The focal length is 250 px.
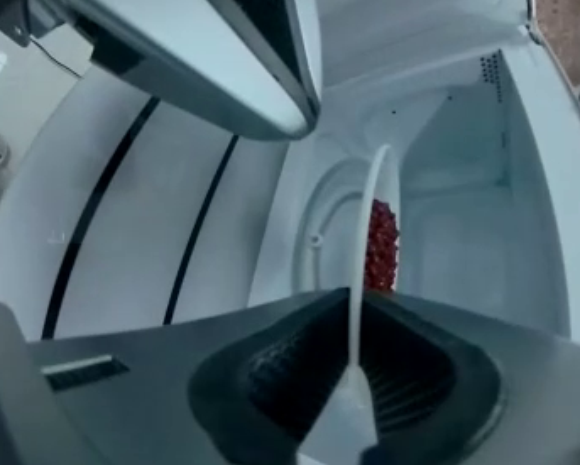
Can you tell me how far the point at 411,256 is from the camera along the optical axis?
1.282 feet

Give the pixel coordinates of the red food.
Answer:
[379,240]

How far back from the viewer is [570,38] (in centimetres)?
95.3

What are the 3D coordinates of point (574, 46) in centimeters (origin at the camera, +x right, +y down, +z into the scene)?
(262.2, -159.9, 99.9)

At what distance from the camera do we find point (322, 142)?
0.780 ft

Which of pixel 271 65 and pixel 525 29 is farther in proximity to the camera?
pixel 525 29

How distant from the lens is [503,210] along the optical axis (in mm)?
281

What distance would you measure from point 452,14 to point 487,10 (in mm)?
26

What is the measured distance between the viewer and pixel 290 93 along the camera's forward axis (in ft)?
0.25

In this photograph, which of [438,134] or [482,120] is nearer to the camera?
[482,120]

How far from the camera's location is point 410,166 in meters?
0.33

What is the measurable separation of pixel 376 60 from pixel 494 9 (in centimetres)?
10.4

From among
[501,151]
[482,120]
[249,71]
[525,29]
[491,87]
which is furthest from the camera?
[501,151]

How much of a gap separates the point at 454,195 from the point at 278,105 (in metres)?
0.37

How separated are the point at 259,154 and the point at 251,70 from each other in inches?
7.07

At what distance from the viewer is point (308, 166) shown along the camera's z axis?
23.0 cm

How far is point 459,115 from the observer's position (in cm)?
20.0

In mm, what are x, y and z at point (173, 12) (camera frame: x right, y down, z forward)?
(-29, -45, 43)
